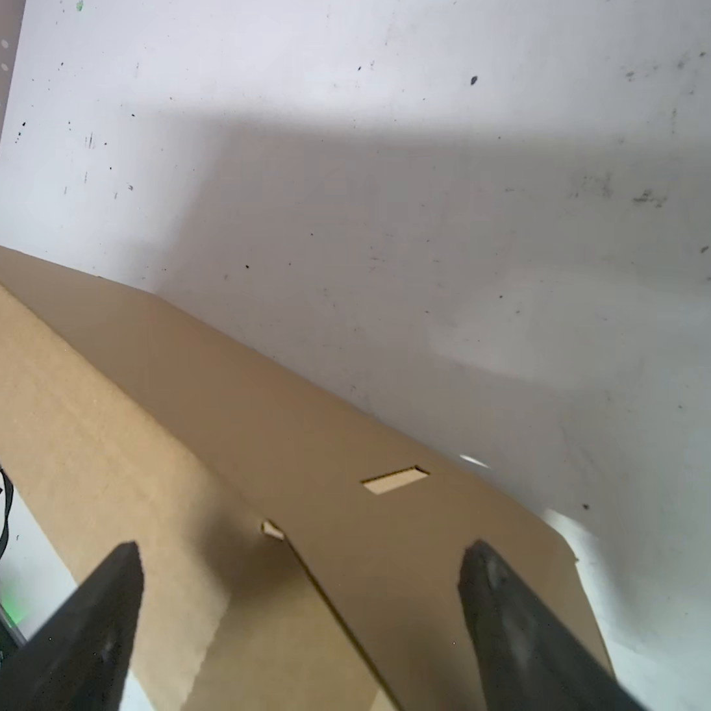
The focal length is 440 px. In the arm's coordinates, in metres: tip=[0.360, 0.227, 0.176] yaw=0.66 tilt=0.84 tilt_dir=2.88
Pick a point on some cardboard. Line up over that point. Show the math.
Cardboard: at (158, 439)
Going straight down, the gripper lands at: (297, 565)
Offset right in the picture ≈ -0.040 m
Offset up in the picture ≈ 0.023 m
Picture right, in the arm's axes = (cos(yaw), sin(yaw)) = (cos(0.66), sin(0.66)) = (0.790, 0.613)
Picture up, in the arm's axes = (-sin(yaw), cos(yaw)) = (-0.613, 0.790)
Move = offset right × picture right + offset up × picture up = -0.040 × (0.790, 0.613) + 0.023 × (-0.613, 0.790) = (-0.046, -0.006) m
Target = tip + move = (0.360, 0.227) + (-0.046, -0.006) = (0.314, 0.221) m
Distance to move = √((-0.046)² + (-0.006)²) = 0.046 m
Lined up before the move (within 0.02 m)? 0.046 ≥ 0.02, so no
